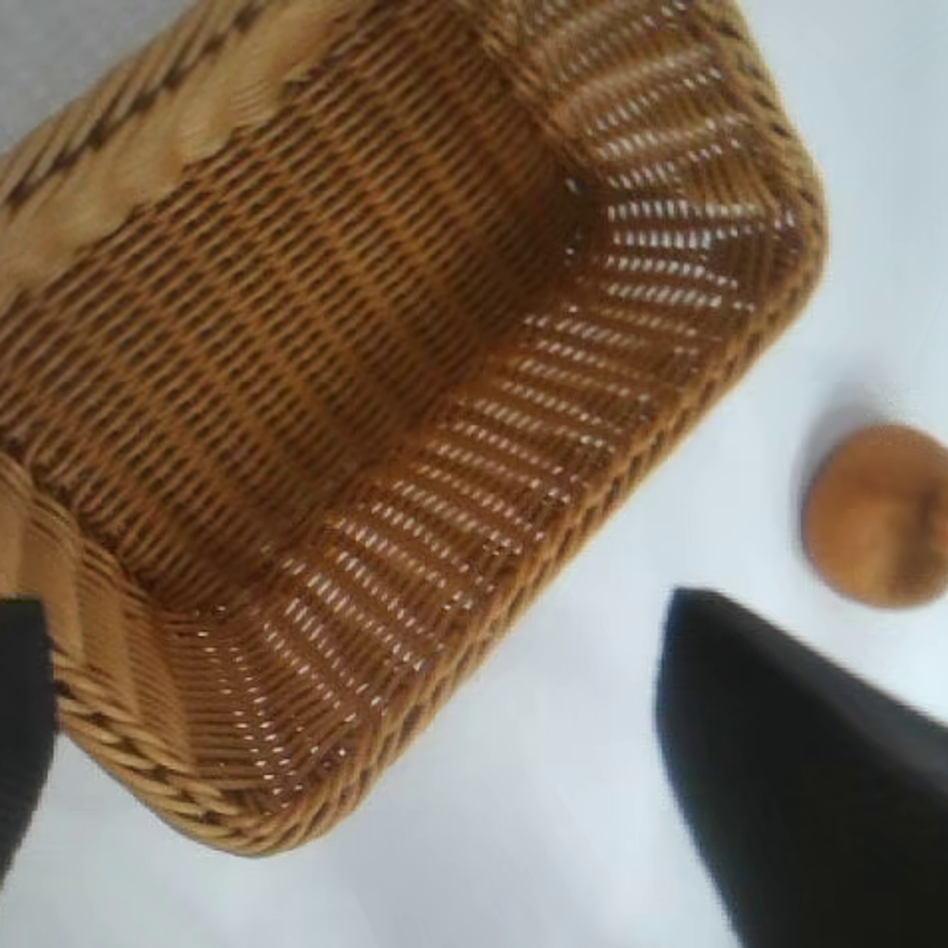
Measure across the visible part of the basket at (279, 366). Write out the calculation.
Real size ≈ 19.1 cm
Edge pixels: (87, 94), (583, 537)
Size in the image = sqrt((583 - 87)^2 + (537 - 94)^2) = 665 px
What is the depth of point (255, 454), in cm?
35.5
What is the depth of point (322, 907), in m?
0.414
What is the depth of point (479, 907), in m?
0.454
